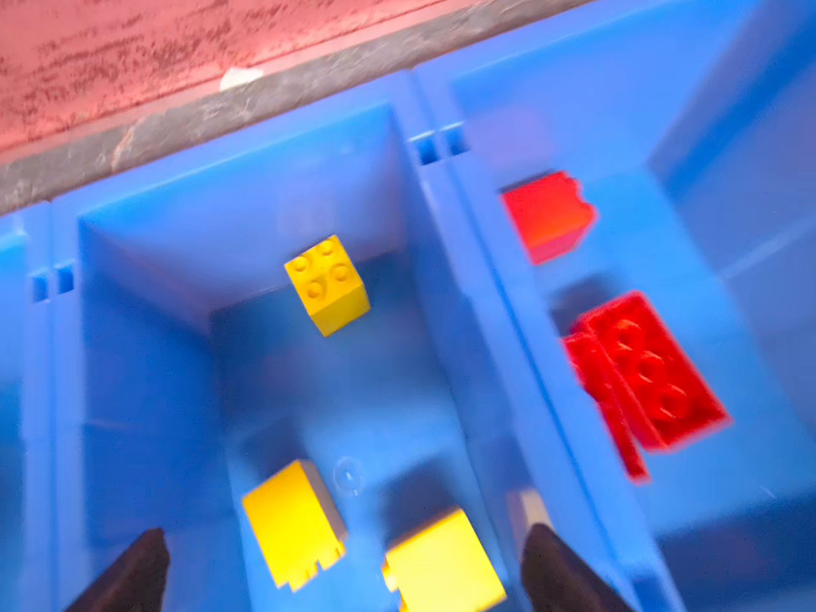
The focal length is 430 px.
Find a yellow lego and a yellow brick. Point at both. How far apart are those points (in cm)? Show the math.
Yellow lego: at (440, 573), depth ≈ 17.8 cm
Yellow brick: at (292, 512), depth ≈ 19.6 cm
Offset across the image ≈ 6.6 cm
Depth offset = 19.6 - 17.8 = 1.8 cm
Total distance = sqrt(offset across the image^2 + depth offset^2) = sqrt(6.6^2 + 1.8^2) = 6.8 cm
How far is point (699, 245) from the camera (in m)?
0.232
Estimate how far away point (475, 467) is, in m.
0.211
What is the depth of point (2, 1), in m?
0.276
